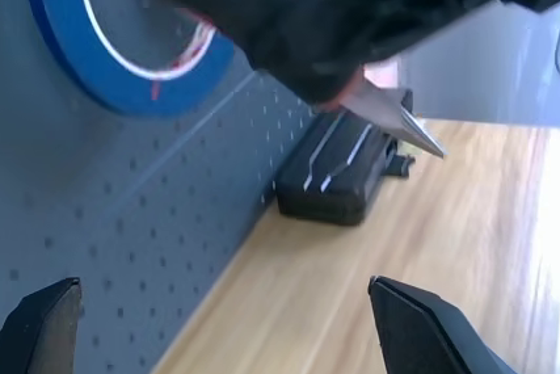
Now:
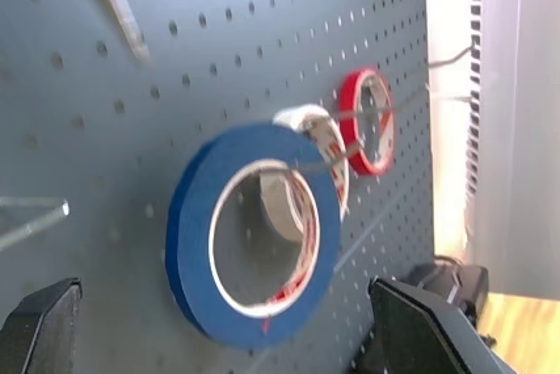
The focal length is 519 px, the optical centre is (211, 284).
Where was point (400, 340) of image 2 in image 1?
on the gripper
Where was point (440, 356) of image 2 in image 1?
on the gripper
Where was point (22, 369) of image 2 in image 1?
on the gripper
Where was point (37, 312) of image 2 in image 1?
on the gripper
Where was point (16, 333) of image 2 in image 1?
on the gripper
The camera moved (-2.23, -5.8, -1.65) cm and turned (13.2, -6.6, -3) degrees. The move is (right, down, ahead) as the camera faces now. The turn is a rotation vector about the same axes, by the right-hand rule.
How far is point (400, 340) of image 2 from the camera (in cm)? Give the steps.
In image 1: it moves with the camera, so can't triangulate
Estimated depth ≈ 11.4 cm
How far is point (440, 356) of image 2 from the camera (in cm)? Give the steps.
In image 1: it moves with the camera, so can't triangulate
Estimated depth ≈ 9.5 cm
